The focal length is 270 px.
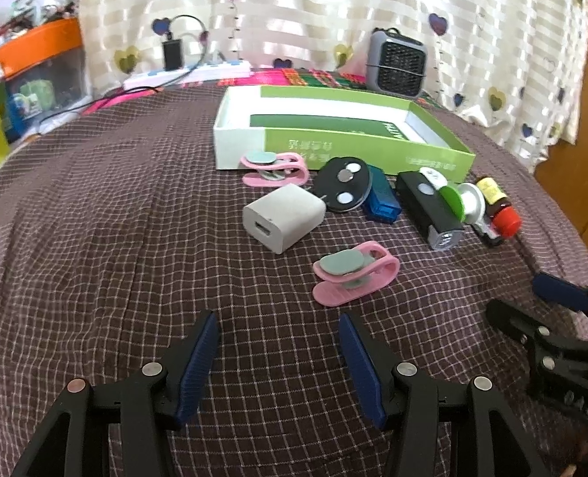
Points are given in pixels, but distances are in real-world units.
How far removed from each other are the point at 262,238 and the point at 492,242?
17.8 cm

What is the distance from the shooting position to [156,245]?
148 mm

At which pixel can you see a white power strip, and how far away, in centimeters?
(194, 76), 42.2 centimeters

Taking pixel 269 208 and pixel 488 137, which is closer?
pixel 269 208

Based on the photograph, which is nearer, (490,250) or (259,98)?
(490,250)

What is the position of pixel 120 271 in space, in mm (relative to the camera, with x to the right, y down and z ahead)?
(-98, 18, 130)

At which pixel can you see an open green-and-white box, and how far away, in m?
[341,146], 0.200 m

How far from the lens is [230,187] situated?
0.640 ft

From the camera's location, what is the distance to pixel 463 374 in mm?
107

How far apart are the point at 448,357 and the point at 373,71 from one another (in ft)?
1.515

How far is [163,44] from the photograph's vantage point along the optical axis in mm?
371

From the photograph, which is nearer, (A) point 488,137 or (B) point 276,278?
(B) point 276,278

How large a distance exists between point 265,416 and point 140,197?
0.552ft

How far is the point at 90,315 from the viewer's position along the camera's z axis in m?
0.109

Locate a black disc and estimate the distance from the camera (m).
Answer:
(343, 183), 0.184 m

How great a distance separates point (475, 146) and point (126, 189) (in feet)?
1.518

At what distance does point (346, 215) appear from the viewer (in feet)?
0.601

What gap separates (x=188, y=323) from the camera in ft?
0.384

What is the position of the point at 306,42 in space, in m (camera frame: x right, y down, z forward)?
(0.035, -0.438, 0.491)

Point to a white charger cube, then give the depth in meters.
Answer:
[284, 216], 0.150 meters

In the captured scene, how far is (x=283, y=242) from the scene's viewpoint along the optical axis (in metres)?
0.147
